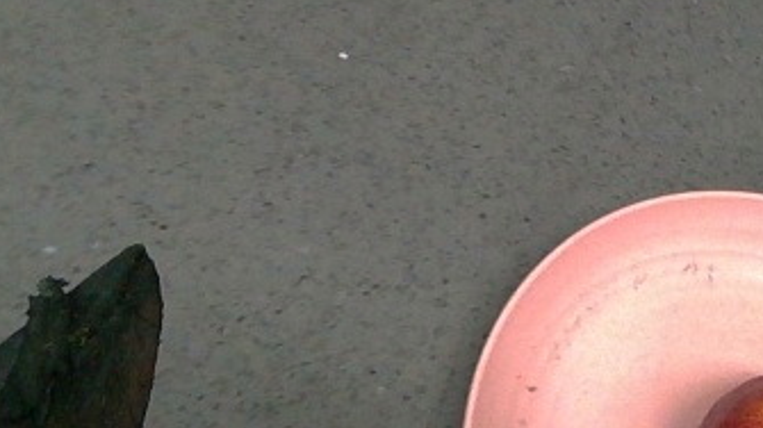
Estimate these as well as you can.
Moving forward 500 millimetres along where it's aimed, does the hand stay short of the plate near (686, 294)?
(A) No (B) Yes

A

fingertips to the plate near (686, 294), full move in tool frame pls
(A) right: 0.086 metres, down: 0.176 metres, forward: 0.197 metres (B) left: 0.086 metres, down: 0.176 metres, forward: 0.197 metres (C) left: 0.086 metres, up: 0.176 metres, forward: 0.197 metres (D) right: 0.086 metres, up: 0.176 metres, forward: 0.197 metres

A

